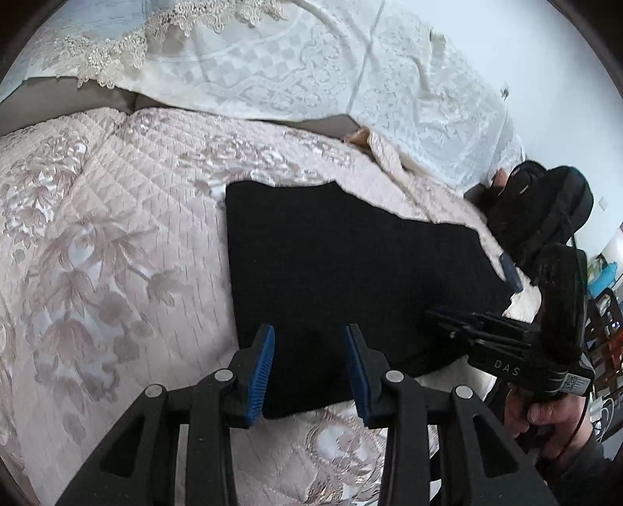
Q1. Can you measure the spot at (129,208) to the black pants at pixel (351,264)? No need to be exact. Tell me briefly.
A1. Around 205 mm.

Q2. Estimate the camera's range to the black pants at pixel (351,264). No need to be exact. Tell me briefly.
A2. About 205 mm from the camera.

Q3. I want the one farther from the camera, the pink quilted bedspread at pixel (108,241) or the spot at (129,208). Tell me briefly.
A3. The farther one is the spot at (129,208).

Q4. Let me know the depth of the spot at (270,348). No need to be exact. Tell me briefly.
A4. The spot at (270,348) sits about 107 mm away.

